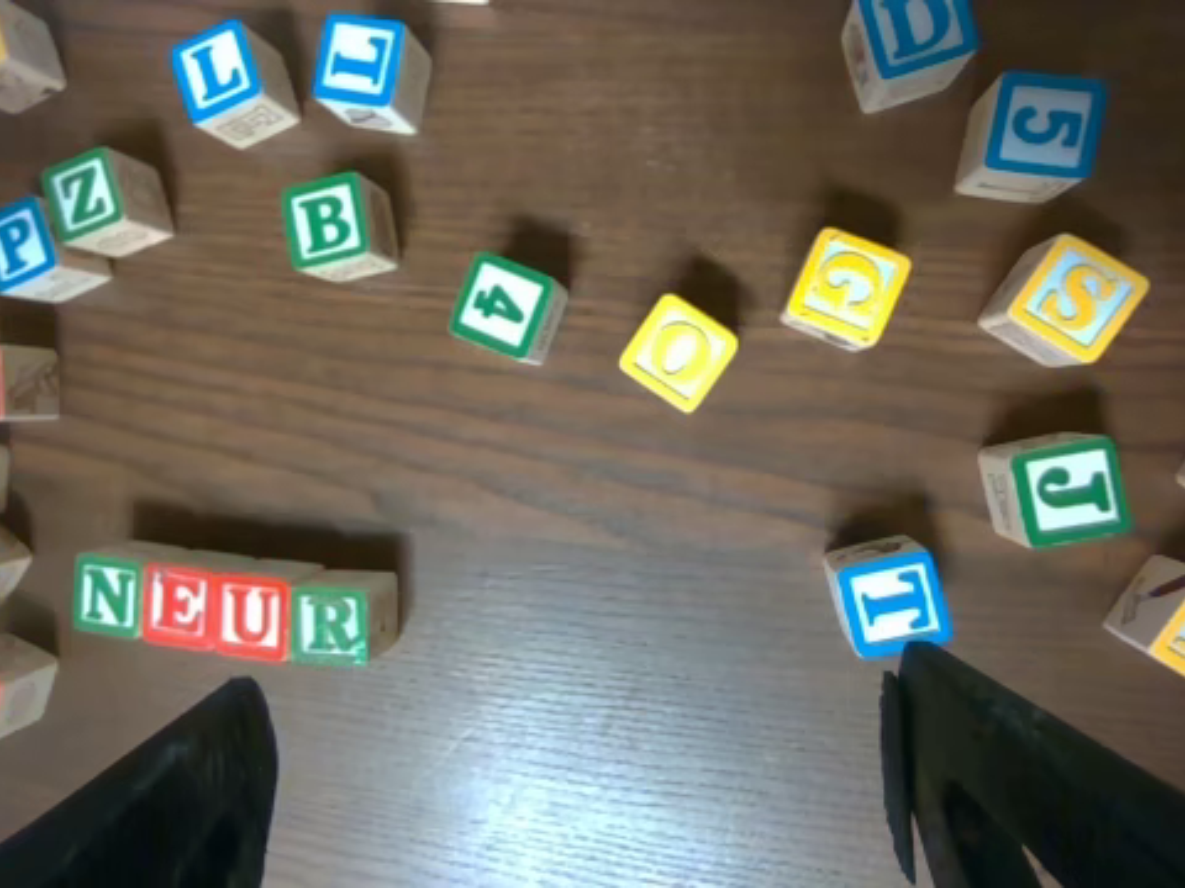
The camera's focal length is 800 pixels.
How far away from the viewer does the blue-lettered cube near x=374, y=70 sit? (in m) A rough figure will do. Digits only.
0.28
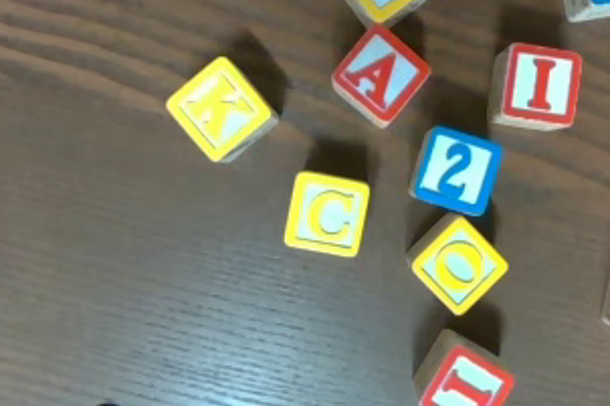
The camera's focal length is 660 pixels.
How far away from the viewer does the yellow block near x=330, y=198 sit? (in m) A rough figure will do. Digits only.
0.26
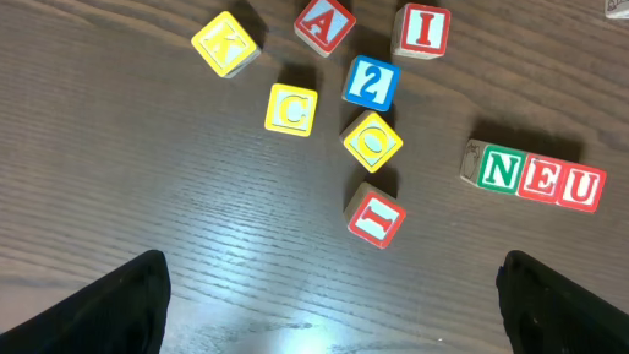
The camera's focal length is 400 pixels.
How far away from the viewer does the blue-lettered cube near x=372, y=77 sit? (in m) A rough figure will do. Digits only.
0.25
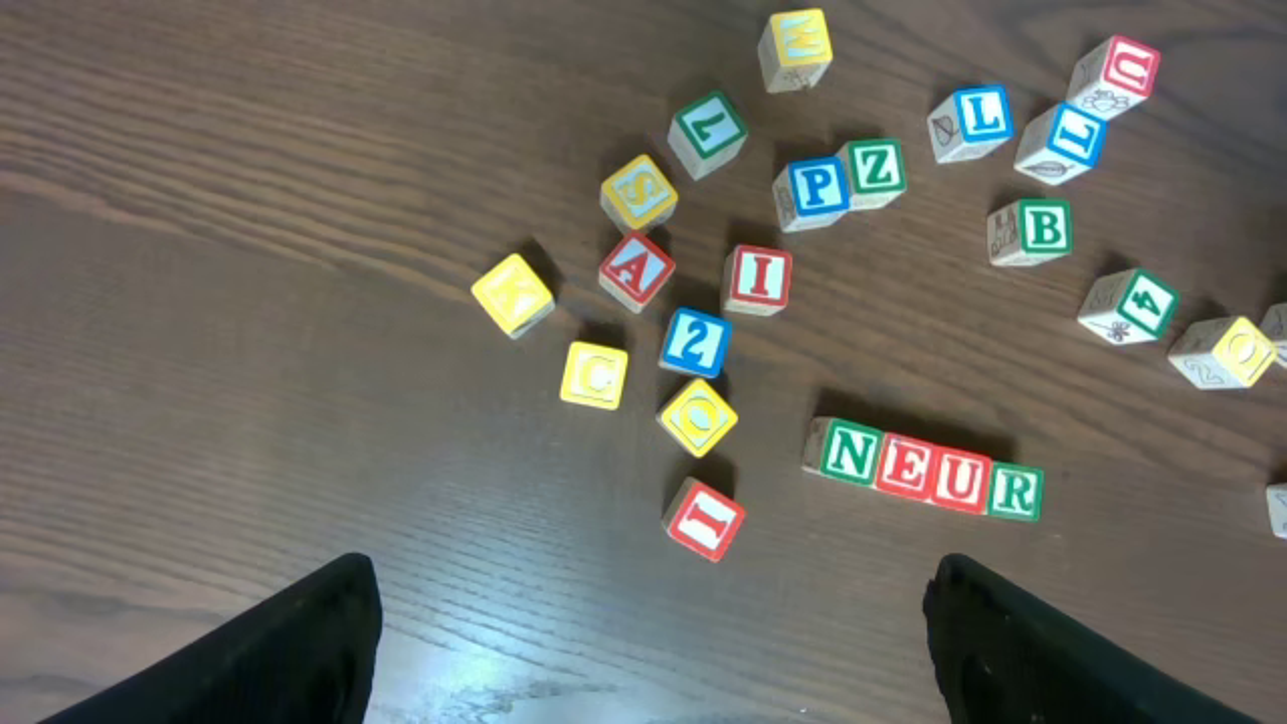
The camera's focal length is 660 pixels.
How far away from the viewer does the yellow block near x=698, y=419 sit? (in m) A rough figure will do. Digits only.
0.33
